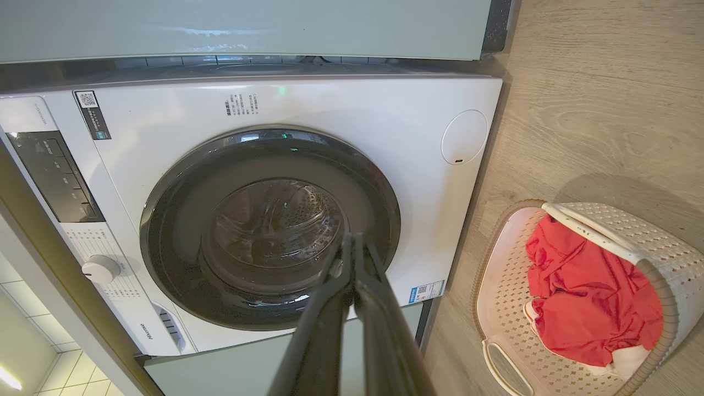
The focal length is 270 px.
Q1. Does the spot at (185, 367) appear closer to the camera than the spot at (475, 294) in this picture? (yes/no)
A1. no

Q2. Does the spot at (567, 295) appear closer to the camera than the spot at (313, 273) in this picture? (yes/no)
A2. yes

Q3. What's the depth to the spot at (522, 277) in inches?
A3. 18.8

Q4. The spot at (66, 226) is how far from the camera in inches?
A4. 17.6

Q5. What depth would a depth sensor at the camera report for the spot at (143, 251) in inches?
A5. 18.1

